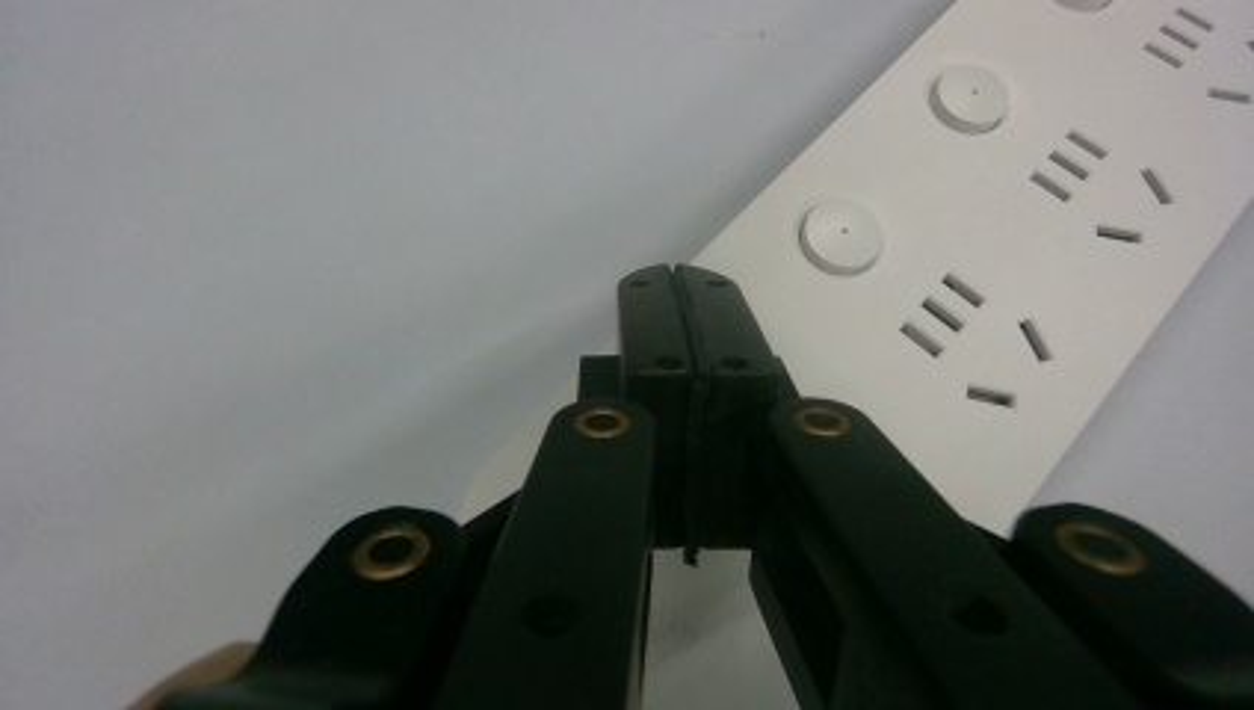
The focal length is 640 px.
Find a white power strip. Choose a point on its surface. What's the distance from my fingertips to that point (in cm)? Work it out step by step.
Where the fingertips would meet: pixel (684, 366), depth ≈ 11.2 cm
White power strip: pixel (965, 258), depth ≈ 12.0 cm
Forward = object depth - fingertip depth = 12.0 - 11.2 = 0.8 cm
Right of the fingertips ≈ 5.4 cm
Down from the fingertips ≈ -2.0 cm
Total distance = √(forward² + right² + down²) = √(0.8² + 5.4² + (-2.0)²) = 5.8 cm
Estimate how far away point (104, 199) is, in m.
0.163
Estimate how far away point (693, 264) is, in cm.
12.1
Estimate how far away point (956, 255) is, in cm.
12.0
